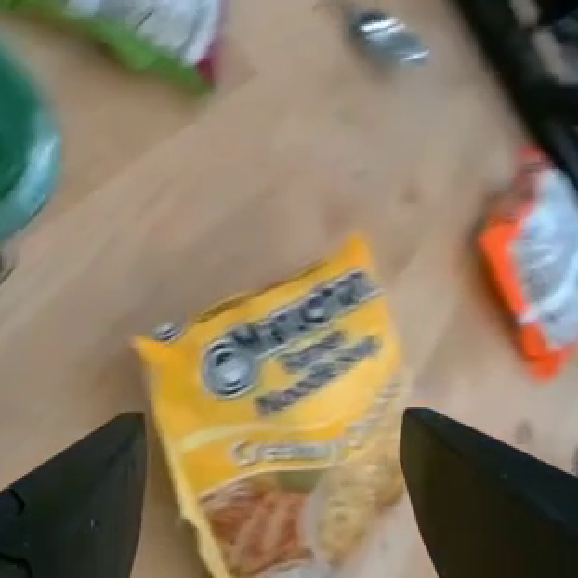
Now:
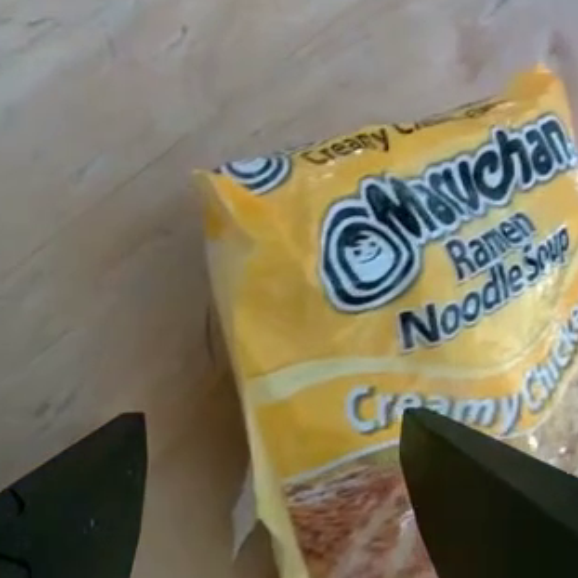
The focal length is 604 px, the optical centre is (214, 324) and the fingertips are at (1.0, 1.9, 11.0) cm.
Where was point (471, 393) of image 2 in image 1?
[309, 438]
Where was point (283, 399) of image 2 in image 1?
[194, 449]
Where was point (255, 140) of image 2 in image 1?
[177, 305]
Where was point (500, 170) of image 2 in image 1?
[320, 307]
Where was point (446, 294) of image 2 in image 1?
[283, 384]
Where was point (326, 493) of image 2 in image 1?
[224, 500]
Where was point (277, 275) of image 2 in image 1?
[180, 384]
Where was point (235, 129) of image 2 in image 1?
[164, 301]
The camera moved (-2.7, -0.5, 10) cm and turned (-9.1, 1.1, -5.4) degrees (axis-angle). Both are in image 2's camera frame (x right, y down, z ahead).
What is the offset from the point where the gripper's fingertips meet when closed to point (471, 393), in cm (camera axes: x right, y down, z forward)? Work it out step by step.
In image 1: (309, 438)
Lens distortion: small
With the camera's turn undone = (309, 438) rotated by (9.1, -1.1, 5.4) degrees = (289, 348)
Parallax in x = 289 - 471 = -182 px
Pixels from centre = 289 - 214 = 75 px
Depth = (focal length × move right - pixels from centre × move ahead) / parallax = (604 × (-2.7) - 75 × 10) / (-182) = (-1630.8 - 750) / (-182) = -2380.8 / (-182) = 13.1 cm
Right of the camera = (x - centre x) × depth / focal length = (471 - 214) × 13.1 / 604 = 5.6 cm
Down from the camera = (y - centre y) × depth / focal length = (393 - 324) × 13.1 / 604 = 1.5 cm
Offset = (right, down, depth) - fingertips = (5.6, 1.5, 13.1) - (1.0, 1.9, 11.0) = (4.6, -0.4, 2.1) cm
Is that point where the fingertips would close? no
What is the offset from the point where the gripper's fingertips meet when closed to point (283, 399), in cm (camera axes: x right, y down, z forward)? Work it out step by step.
In image 1: (194, 449)
Lens distortion: small
With the camera's turn undone = (194, 449) rotated by (9.1, -1.1, 5.4) degrees = (176, 349)
Parallax in x = 176 - 283 = -107 px
Pixels from centre = 176 - 214 = -38 px
Depth = (focal length × move right - pixels from centre × move ahead) / parallax = (604 × (-2.7) - (-38) × 10) / (-107) = (-1630.8 - (-380)) / (-107) = -1250.8 / (-107) = 11.7 cm
Right of the camera = (x - centre x) × depth / focal length = (283 - 214) × 11.7 / 604 = 1.3 cm
Down from the camera = (y - centre y) × depth / focal length = (399 - 324) × 11.7 / 604 = 1.5 cm
Offset = (right, down, depth) - fingertips = (1.3, 1.5, 11.7) - (1.0, 1.9, 11.0) = (0.3, -0.4, 0.7) cm
Is that point where the fingertips would close? maybe
